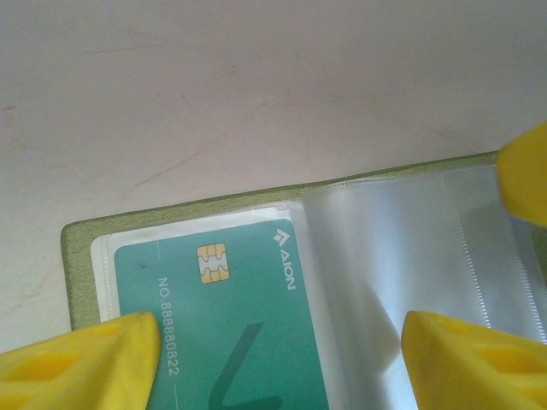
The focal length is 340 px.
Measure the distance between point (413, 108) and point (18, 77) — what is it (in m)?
0.14

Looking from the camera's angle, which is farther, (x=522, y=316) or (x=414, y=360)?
(x=522, y=316)

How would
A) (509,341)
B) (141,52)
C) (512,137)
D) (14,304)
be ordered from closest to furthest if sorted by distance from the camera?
(509,341)
(14,304)
(141,52)
(512,137)

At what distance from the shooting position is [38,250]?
0.321ft

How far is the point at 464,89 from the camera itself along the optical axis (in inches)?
5.44

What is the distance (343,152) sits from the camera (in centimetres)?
12.2

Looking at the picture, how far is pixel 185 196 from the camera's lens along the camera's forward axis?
109 millimetres

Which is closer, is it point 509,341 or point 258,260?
point 509,341

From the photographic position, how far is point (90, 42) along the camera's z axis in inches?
4.43

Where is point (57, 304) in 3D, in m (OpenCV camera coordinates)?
(-0.063, 0.029, 0.096)

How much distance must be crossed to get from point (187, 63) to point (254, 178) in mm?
47

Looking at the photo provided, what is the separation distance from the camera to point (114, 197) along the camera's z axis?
0.10 meters

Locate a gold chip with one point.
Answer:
(214, 263)

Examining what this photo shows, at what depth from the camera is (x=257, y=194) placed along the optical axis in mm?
114

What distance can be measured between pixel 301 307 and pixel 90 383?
0.205 ft

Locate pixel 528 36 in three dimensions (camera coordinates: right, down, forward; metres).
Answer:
(0.115, -0.076, 0.150)

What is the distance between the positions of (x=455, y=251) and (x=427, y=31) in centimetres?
9.2

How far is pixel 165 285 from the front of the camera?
0.10 meters
